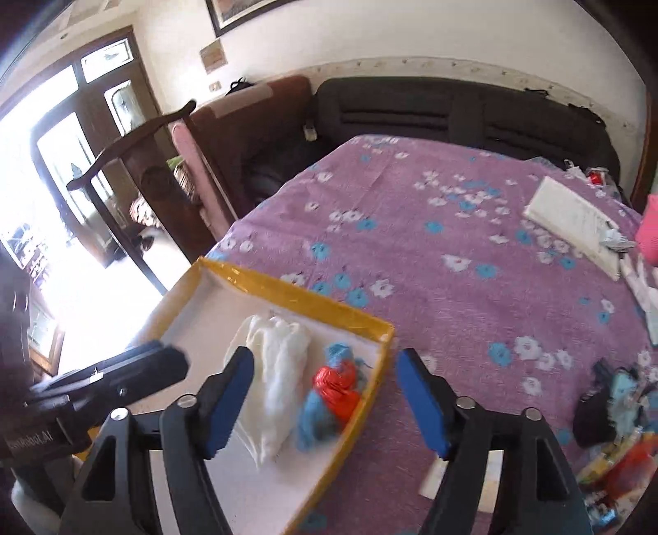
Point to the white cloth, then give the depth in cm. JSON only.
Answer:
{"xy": [276, 361], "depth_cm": 18.7}

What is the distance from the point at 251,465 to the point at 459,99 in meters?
1.479

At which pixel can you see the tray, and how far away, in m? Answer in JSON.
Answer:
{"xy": [288, 293], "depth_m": 0.222}

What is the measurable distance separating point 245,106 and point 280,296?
4.223 feet

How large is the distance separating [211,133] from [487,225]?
3.835 ft

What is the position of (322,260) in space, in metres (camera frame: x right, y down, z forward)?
(-0.003, -0.026, 0.283)

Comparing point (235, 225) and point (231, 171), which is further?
point (231, 171)

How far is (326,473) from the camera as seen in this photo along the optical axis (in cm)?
12.0

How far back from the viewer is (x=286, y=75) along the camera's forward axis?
137.7 cm

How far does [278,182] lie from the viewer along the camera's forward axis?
45.33 inches

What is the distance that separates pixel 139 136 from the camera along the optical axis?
47.0 centimetres

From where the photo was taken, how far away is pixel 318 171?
0.432 metres

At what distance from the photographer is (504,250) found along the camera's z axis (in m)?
0.243

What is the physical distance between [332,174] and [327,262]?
222 mm

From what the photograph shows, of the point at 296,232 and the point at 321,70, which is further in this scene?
the point at 321,70

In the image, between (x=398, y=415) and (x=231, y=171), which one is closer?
(x=398, y=415)

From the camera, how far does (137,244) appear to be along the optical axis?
2067 millimetres

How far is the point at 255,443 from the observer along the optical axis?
0.158 m

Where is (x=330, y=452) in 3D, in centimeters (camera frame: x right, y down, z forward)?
(0.4, 12.3, 15.5)
